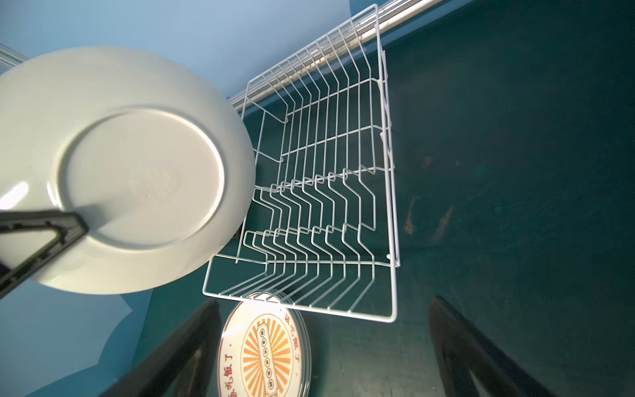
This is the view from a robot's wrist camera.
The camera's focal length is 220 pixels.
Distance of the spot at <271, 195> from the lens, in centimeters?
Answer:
I'd estimate 52.2 cm.
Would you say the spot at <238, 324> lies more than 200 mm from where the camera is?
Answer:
yes
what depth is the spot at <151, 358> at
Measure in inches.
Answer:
It's about 2.7 in away.
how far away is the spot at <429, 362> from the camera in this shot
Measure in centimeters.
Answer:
Its depth is about 27.6 cm.
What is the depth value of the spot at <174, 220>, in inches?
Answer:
About 7.8 in from the camera.
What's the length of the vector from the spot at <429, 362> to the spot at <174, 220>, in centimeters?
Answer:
Approximately 33.0 cm.
